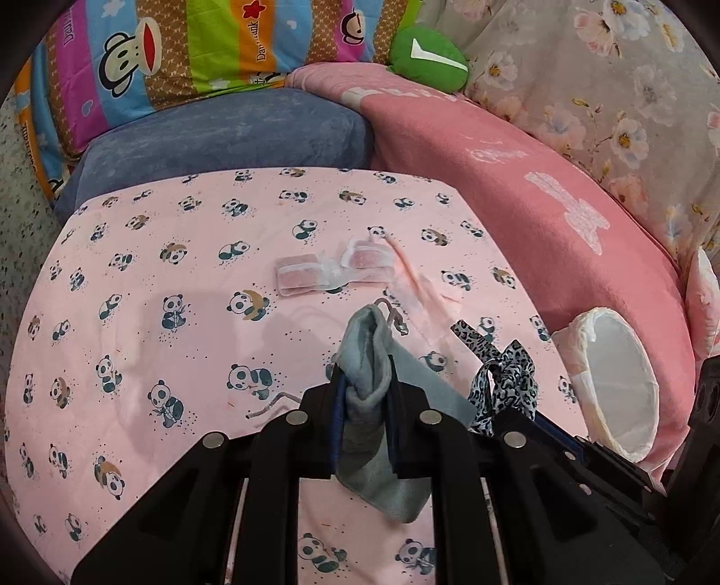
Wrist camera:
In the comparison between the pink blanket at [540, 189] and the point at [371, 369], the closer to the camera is the point at [371, 369].
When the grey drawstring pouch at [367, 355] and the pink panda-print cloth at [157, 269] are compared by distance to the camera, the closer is the grey drawstring pouch.
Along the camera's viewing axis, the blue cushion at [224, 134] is 43.0 cm out.
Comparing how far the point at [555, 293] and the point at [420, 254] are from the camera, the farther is the point at [555, 293].
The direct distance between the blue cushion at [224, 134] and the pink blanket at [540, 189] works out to 62.2 cm.
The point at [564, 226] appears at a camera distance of 37.5 cm.
